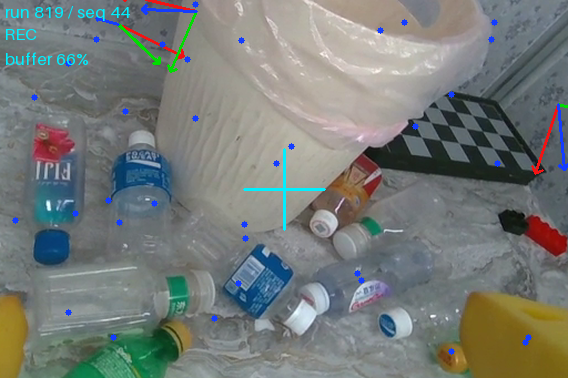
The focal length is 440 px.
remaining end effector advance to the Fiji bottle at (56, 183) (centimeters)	29
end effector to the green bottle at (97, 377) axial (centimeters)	15
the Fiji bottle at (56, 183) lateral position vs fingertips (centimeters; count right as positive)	-17
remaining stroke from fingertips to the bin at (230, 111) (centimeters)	29
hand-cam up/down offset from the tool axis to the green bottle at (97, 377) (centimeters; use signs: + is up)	-21
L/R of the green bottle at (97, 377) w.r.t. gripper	left
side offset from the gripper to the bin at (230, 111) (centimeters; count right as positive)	-1
